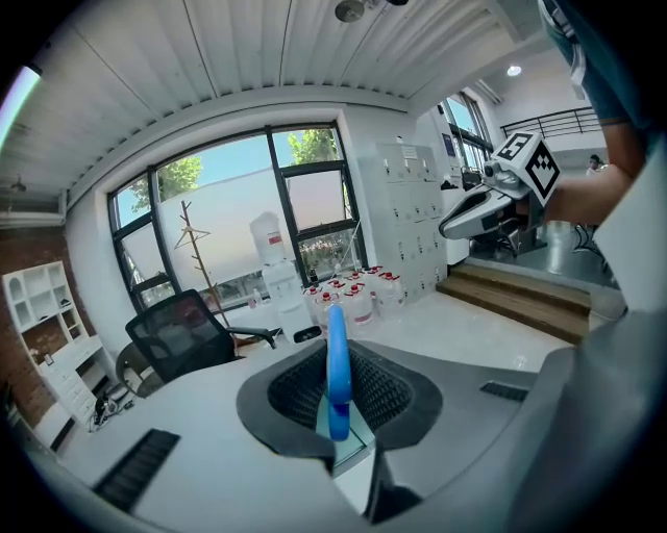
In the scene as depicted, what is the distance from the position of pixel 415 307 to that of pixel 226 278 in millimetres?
2611

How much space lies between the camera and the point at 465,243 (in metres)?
2.055

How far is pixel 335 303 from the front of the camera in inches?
60.83

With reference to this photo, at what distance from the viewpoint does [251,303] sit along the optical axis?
1922mm

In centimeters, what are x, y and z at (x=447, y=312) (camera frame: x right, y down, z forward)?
(133.1, 58.6, 156.8)

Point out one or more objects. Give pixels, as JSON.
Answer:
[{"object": "blue handle", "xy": [337, 334]}]

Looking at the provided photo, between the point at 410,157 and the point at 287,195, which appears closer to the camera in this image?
the point at 410,157

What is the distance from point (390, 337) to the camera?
1491 mm

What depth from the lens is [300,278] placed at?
2235 millimetres

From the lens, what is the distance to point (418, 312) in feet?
5.700

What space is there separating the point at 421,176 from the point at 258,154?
7.288 feet

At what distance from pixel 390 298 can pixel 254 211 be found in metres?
2.066

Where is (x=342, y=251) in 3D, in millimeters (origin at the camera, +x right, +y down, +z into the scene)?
(125, -185, 2432)

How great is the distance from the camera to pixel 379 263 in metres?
2.178

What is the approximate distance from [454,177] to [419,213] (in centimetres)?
208.2

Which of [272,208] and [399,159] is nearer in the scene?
[399,159]

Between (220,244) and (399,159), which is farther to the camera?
(220,244)

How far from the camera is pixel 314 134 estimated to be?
2011 millimetres
